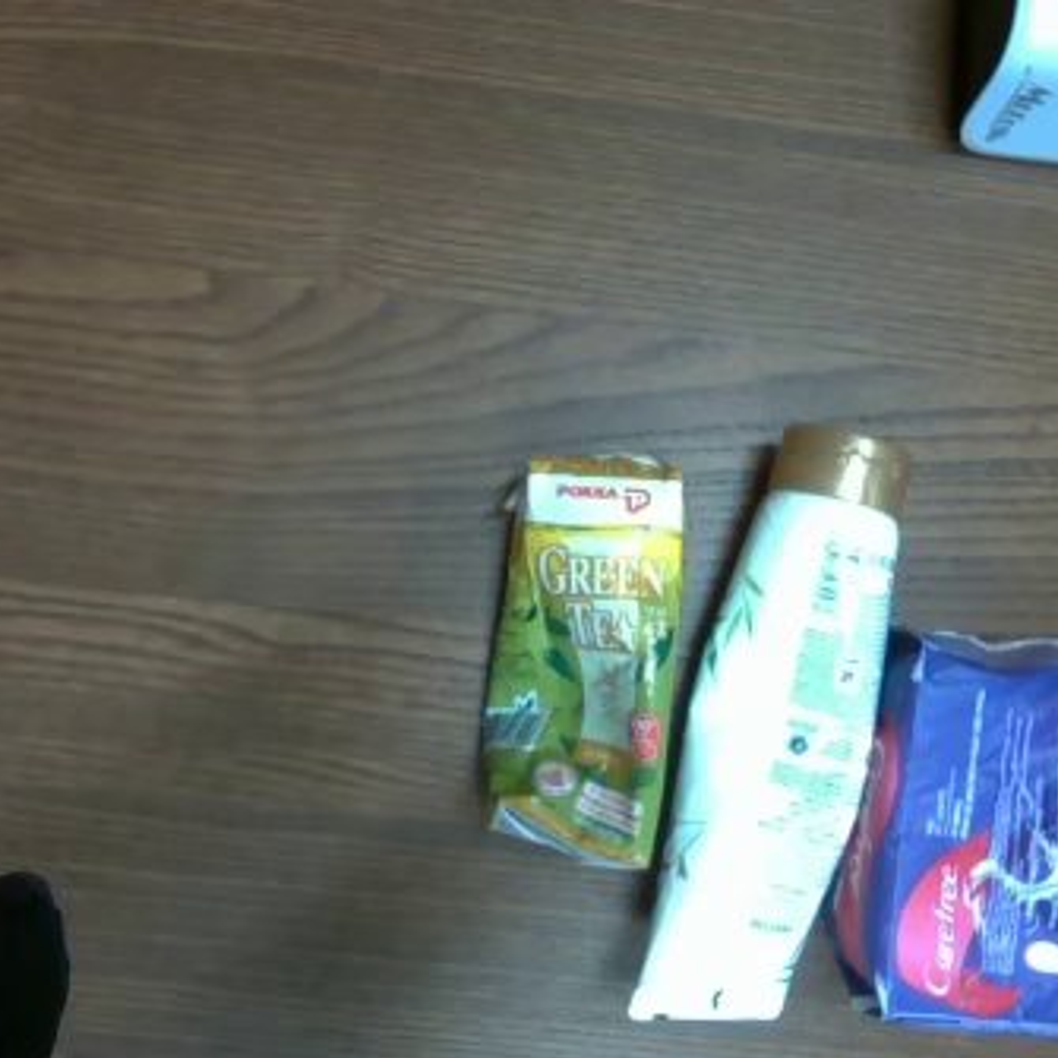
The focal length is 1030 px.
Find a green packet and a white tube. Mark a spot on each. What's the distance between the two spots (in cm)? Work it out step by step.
Green packet: at (585, 661), depth ≈ 34.0 cm
White tube: at (781, 715), depth ≈ 35.5 cm
Difference across the image ≈ 7.1 cm
Depth difference = 35.5 − 34.0 = 1.5 cm
Straight-line distance = √(difference across the image² + depth difference²) = √(7.1² + 1.5²) = 7.3 cm
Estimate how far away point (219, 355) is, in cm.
38.2
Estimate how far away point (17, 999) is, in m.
0.088
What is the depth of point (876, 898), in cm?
33.7
